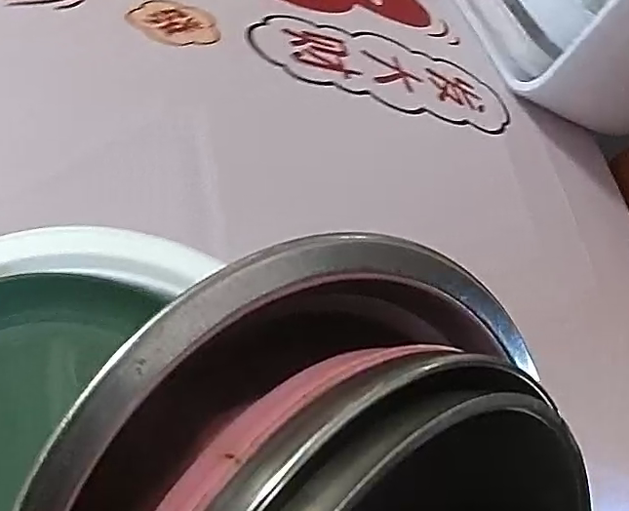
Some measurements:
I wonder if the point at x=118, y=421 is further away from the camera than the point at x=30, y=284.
no
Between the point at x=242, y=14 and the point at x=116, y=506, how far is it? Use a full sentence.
The segment joining the point at x=116, y=506 and the point at x=242, y=14 has a length of 37.7 cm.
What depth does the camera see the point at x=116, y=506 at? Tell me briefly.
The camera depth at the point at x=116, y=506 is 8.0 cm.
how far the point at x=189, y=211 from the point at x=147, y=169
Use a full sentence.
The point at x=189, y=211 and the point at x=147, y=169 are 3.1 cm apart.
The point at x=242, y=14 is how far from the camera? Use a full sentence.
Measured from the camera, the point at x=242, y=14 is 39.5 cm away.
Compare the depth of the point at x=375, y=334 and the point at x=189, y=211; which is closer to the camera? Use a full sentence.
When the point at x=375, y=334 and the point at x=189, y=211 are compared by distance to the camera, the closer is the point at x=375, y=334.
